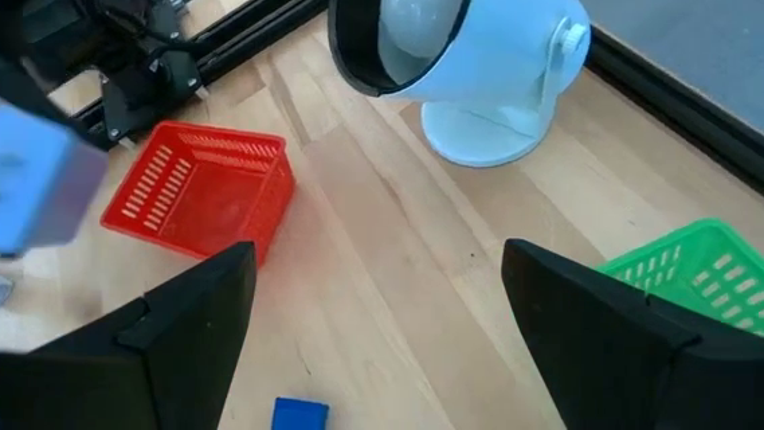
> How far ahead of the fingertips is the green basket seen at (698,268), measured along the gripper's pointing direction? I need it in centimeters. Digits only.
11.6
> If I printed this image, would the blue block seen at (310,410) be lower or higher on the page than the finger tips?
lower
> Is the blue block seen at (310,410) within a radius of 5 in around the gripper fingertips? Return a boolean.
false
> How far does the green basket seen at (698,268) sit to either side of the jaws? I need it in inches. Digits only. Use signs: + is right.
7.5
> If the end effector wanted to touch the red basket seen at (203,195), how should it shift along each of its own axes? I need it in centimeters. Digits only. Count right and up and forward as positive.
-15.0, -10.6, 30.5
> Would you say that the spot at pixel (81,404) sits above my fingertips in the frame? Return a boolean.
false
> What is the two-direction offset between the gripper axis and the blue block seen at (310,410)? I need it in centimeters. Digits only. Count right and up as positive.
-3.2, -18.5
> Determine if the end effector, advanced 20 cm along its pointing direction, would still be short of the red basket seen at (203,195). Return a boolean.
true
